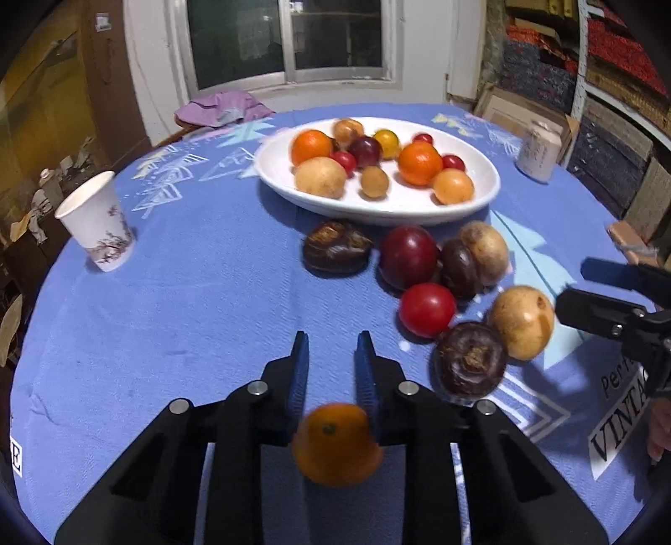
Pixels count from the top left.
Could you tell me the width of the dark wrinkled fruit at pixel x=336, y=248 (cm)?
Approx. 4.4 cm.
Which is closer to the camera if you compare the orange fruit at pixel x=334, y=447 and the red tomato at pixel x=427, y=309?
The orange fruit.
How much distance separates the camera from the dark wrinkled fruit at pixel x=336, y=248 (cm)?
Approx. 16.1 cm.
